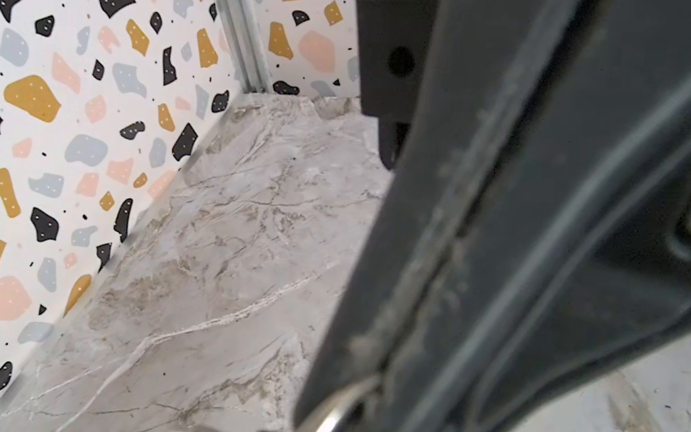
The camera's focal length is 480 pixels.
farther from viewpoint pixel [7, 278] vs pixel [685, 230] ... pixel [7, 278]
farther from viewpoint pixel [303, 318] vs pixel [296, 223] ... pixel [296, 223]
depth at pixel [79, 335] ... 476 mm
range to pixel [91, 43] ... 536 mm
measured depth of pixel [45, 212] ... 494 mm
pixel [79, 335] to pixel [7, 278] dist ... 99 mm
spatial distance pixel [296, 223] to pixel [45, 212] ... 291 mm
